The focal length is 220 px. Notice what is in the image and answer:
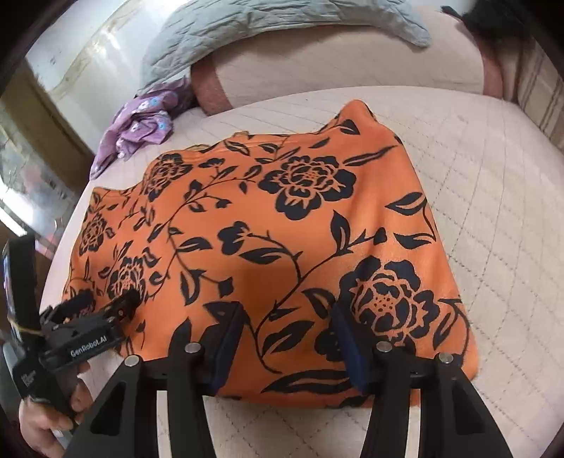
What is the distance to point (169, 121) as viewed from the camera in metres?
0.38

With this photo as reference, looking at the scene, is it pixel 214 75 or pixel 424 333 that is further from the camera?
pixel 214 75

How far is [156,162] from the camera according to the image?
0.23 m

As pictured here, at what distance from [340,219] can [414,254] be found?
53mm

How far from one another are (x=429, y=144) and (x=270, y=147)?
18.7 centimetres

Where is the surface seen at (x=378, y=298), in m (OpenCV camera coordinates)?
(0.050, 0.027, 0.108)

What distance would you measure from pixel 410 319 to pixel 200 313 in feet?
0.42

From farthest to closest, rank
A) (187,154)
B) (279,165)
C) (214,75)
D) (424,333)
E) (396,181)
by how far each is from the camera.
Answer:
(214,75) > (187,154) > (279,165) > (396,181) > (424,333)

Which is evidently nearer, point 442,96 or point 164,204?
point 164,204

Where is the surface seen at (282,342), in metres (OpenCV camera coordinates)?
(-0.002, 0.053, 0.115)

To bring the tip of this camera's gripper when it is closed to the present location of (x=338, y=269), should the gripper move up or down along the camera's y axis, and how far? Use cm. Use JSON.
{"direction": "up", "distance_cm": 2.4}

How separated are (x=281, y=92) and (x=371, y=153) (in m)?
0.35

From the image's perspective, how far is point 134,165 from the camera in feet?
1.26

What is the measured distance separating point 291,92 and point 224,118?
0.500ft

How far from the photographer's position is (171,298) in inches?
5.70

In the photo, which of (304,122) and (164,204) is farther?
(304,122)

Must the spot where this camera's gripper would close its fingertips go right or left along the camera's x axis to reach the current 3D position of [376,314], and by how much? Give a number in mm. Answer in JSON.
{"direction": "right", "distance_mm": 47}

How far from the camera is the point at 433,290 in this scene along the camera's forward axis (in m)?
0.10

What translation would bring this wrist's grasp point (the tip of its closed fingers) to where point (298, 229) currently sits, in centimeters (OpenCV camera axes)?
(0.7, -4.9, 1.6)

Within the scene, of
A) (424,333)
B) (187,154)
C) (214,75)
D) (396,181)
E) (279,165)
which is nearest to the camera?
(424,333)

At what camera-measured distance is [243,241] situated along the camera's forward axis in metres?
0.15

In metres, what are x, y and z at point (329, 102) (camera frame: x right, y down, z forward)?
(0.070, -0.234, 0.288)

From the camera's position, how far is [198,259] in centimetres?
15.1

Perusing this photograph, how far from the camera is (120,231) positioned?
22.3cm

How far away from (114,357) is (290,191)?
23.6cm

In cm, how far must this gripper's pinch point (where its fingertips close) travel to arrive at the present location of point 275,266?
2.7

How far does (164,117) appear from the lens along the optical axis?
1.225ft
